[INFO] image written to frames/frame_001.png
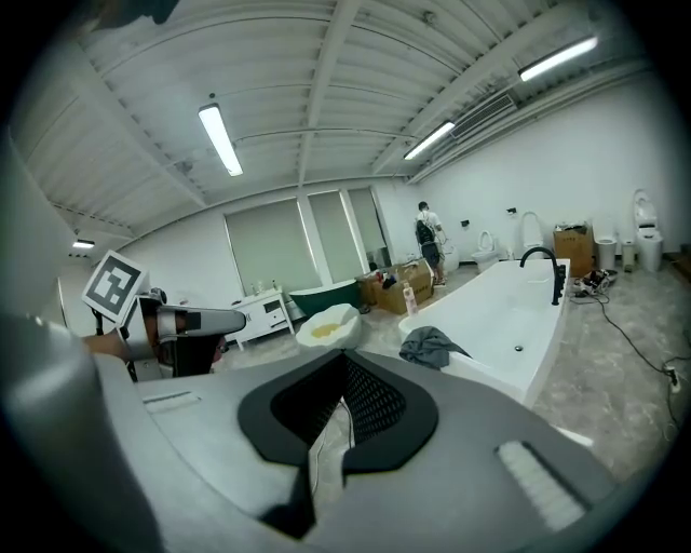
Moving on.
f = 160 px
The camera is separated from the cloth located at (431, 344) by 58 cm.
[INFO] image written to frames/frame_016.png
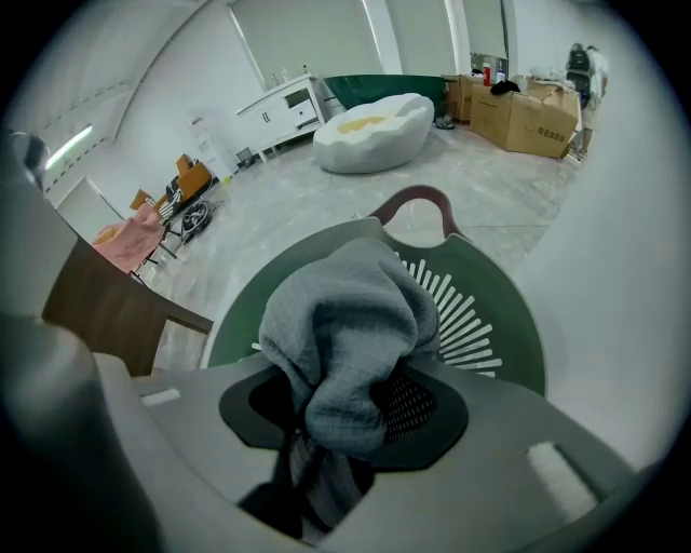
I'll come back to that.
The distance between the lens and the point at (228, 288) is 64 cm.
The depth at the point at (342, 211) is 71 cm.
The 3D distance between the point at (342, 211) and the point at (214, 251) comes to 86 cm.
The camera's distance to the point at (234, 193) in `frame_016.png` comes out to 143 cm.
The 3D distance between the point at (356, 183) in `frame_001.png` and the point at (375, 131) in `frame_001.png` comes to 162 cm.
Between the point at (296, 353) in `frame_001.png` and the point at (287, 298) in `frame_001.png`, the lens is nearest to the point at (296, 353) in `frame_001.png`.
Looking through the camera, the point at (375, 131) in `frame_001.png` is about 189 cm away.
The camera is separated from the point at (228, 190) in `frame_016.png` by 163 cm.
